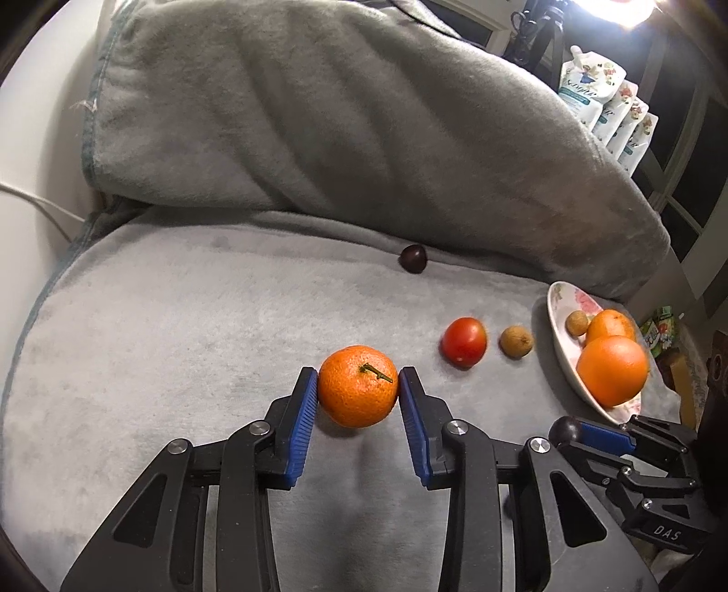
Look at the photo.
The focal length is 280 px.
<question>I'm wondering how far the tomato at (463, 344) is from the dark fruit at (413, 257). Answer in mm.</question>
<answer>89</answer>
<question>which one is more distant the dark fruit at (413, 257) or the tomato at (463, 344)</question>
<answer>dark fruit</answer>
<question>From this photo, how wide is the dark fruit at (413, 257)? Answer in mm.</question>
<answer>24</answer>
